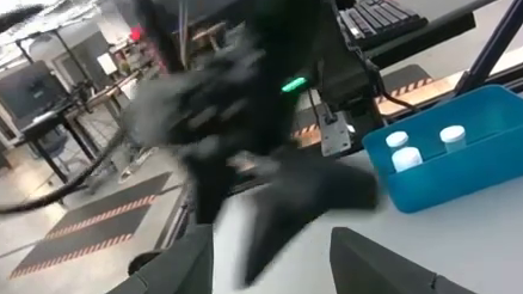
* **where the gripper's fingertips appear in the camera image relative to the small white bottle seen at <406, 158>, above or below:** below
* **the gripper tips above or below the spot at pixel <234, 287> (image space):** above
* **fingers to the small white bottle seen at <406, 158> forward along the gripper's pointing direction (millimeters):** 355
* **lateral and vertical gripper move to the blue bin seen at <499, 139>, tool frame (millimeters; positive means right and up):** [+282, -54]
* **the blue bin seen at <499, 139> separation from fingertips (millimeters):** 433
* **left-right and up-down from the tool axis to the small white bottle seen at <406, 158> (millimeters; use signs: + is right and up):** [+194, -87]
